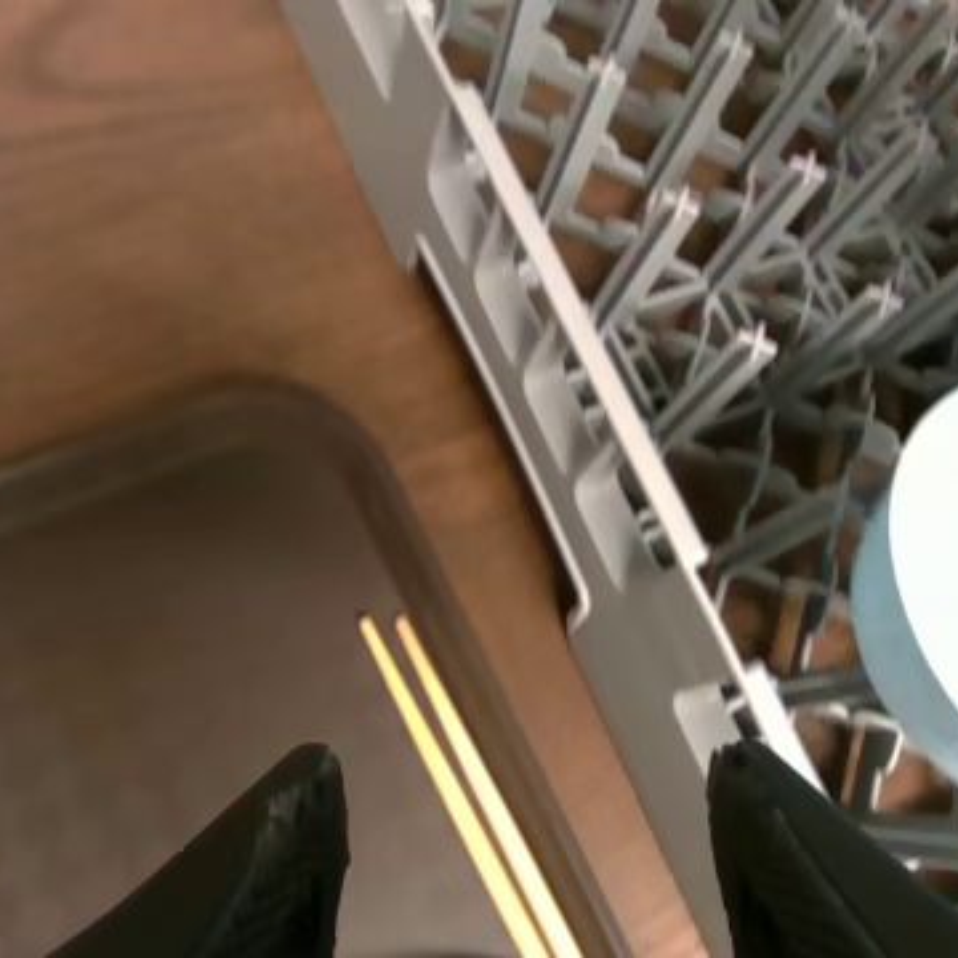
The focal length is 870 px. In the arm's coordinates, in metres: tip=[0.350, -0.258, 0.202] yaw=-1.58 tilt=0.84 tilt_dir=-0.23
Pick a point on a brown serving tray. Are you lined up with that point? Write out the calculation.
Brown serving tray: pixel (1, 674)
Where the gripper would land if it went straight down: (376, 795)
Offset right in the image ≈ -0.119 m
Offset up in the image ≈ 0.033 m
Image right, in the arm's axes = (cos(yaw), sin(yaw)) = (cos(-1.58), sin(-1.58)) = (-0.009, -1.000)
Image up, in the arm's axes = (-sin(yaw), cos(yaw)) = (1.000, -0.009)
Move = offset right × image right + offset up × image up = -0.119 × (-0.009, -1.000) + 0.033 × (1.000, -0.009) = (0.034, 0.119) m
New position = tip + move = (0.350, -0.258) + (0.034, 0.119) = (0.384, -0.139) m
Length of the move = √(0.034² + 0.119²) = 0.124 m
Lined up (within 0.02 m)? 0.124 ≥ 0.02, so no
